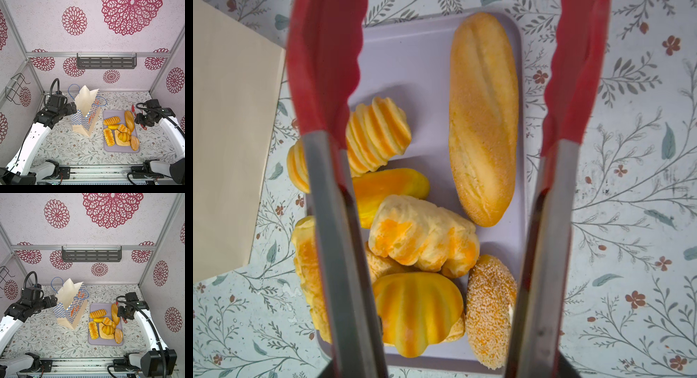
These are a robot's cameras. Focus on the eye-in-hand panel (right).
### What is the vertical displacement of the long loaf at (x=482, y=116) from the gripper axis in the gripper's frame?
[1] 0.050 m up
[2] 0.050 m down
1

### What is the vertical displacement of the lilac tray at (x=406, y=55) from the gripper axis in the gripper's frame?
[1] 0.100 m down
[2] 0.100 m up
2

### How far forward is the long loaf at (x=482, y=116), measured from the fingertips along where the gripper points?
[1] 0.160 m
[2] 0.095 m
1

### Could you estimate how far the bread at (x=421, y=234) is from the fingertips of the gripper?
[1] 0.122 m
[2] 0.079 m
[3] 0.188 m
1

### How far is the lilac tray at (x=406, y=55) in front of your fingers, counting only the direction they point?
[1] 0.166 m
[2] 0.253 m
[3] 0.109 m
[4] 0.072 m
2

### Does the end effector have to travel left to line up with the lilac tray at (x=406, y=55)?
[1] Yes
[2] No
1

